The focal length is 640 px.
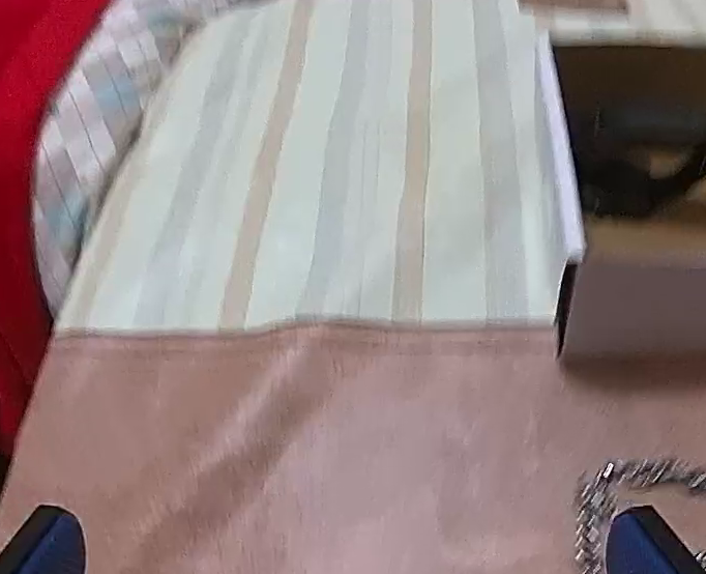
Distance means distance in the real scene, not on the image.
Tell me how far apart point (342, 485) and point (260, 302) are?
9.6cm

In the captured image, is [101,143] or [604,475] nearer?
[604,475]

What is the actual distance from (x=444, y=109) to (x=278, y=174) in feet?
0.319

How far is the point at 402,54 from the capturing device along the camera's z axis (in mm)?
372

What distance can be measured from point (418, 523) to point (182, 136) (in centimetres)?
26.6

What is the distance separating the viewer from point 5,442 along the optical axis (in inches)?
20.01

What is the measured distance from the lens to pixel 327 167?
330 millimetres

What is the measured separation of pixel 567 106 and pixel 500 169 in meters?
0.048

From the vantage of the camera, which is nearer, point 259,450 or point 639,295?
point 639,295

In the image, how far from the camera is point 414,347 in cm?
26.2

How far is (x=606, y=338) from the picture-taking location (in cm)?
22.8

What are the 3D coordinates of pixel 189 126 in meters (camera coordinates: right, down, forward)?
(-0.100, -0.099, 0.374)

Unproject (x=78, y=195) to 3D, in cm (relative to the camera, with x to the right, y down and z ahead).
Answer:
(-16.2, -5.6, 34.9)

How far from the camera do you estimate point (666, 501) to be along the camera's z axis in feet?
0.674

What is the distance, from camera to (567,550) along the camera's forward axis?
204 millimetres

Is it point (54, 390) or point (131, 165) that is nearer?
point (54, 390)

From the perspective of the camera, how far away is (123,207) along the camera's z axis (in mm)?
346

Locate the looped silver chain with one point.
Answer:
(669, 513)
